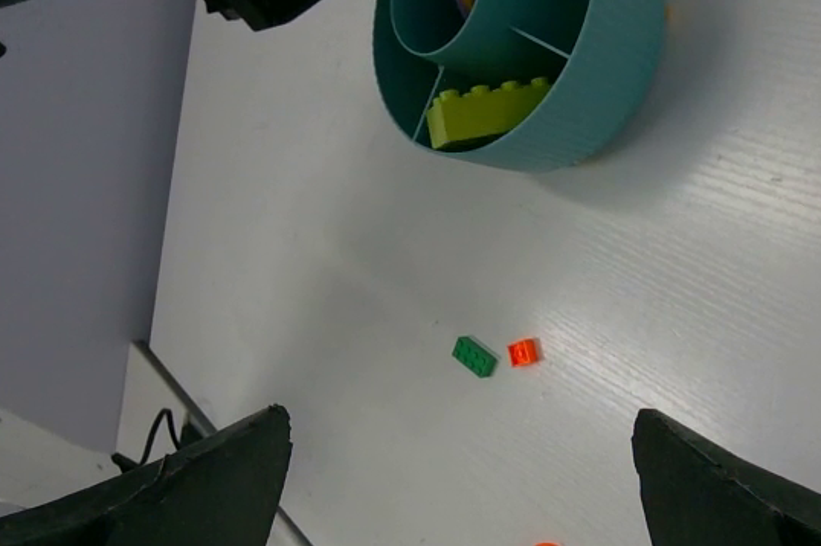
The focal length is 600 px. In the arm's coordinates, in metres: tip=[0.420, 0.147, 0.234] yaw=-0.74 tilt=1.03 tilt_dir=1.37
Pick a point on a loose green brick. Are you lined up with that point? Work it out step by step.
Loose green brick: pixel (473, 354)
Spot straight below the gripper: (747, 363)
Gap right in the image ≈ -0.183 m
Gap up in the image ≈ -0.002 m
Image right, in the arm's axes = (cos(yaw), sin(yaw)) = (cos(-0.74), sin(-0.74)) = (0.738, -0.674)
Image up, in the arm's axes = (-sin(yaw), cos(yaw)) = (0.674, 0.738)
Move = gap right × image right + gap up × image up = -0.183 × (0.738, -0.674) + (-0.002) × (0.674, 0.738) = (-0.136, 0.122) m
Goal = tip + move = (0.420, 0.147) + (-0.136, 0.122) = (0.284, 0.269) m
Length of the move = √((-0.136)² + 0.122²) = 0.183 m
Lined up (within 0.02 m)? 0.183 ≥ 0.02, so no
